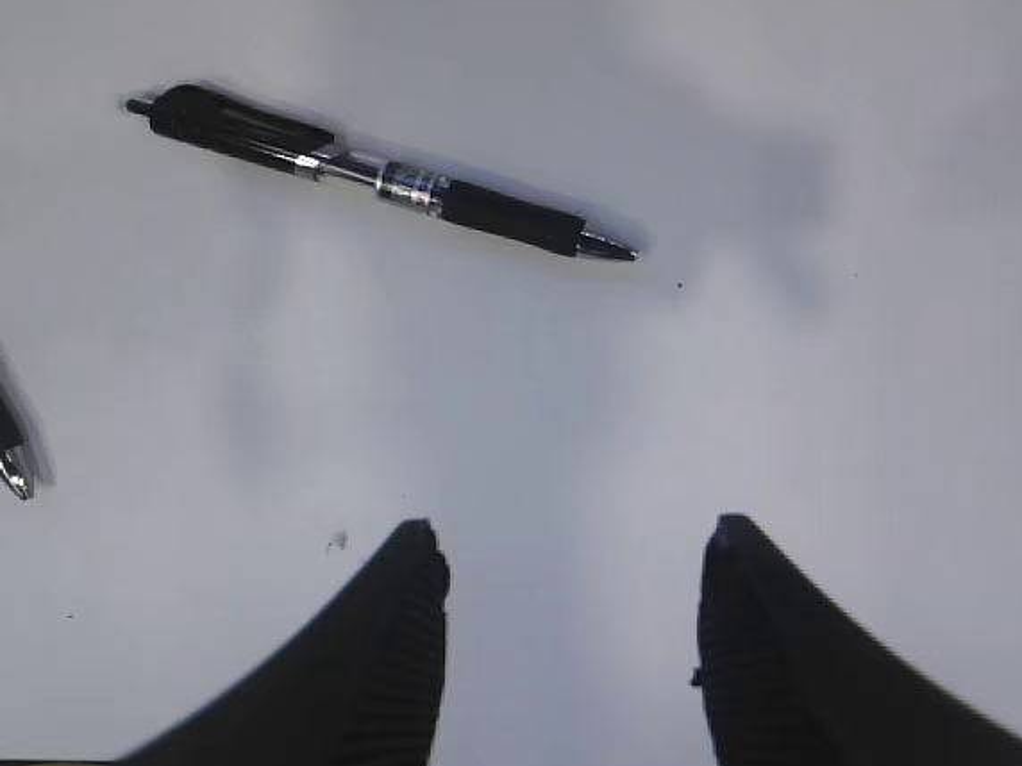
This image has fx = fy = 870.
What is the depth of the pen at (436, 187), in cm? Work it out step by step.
Physical size ≈ 14.6 cm
Edge pixels: (140, 98), (629, 246)
Size in the image = √((629 - 140)² + (246 - 98)²) = 511 px
Distance = focal length · physical size / size in the image = 870 · 14.6 / 511 = 24.9 cm
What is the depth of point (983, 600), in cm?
25.0
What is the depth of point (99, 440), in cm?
27.1
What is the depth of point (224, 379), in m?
0.26
